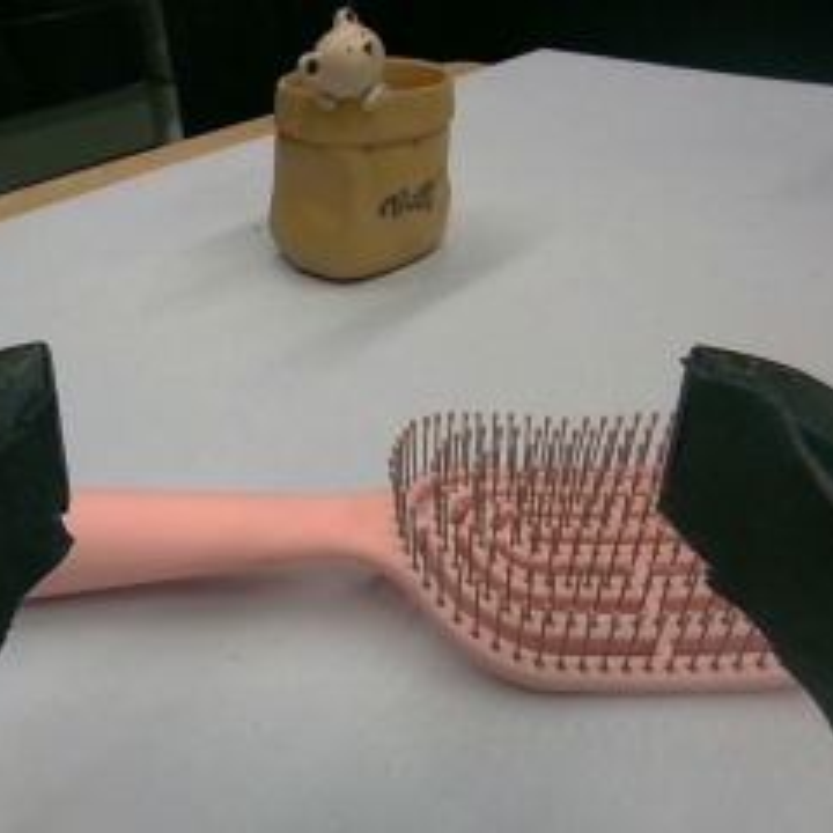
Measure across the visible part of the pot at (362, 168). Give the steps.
Real size ≈ 7.3 cm
Opposite edges: (276, 140), (446, 149)
Size in the image = sqrt((446 - 276)^2 + (149 - 140)^2) = 170 px
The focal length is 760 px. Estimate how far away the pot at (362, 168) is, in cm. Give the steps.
Depth = focal length * real size / size in the image = 760 * 7.3 / 170 = 32.6 cm
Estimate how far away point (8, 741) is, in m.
0.167
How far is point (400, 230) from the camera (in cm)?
32.9
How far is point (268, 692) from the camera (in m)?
0.174
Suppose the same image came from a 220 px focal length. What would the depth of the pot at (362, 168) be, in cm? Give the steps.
Depth = focal length * real size / size in the image = 220 * 7.3 / 170 = 9.4 cm
